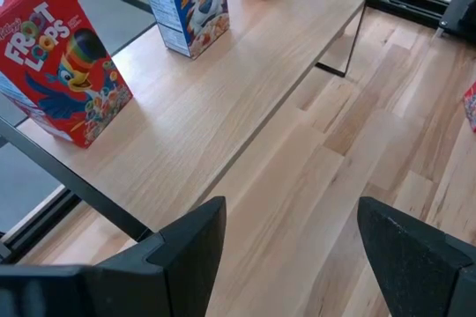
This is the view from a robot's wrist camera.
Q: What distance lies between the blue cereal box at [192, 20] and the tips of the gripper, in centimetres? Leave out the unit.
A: 25.6
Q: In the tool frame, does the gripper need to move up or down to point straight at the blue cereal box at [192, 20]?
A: up
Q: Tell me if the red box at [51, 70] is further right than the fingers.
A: no
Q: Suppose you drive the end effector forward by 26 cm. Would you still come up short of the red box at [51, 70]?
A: no
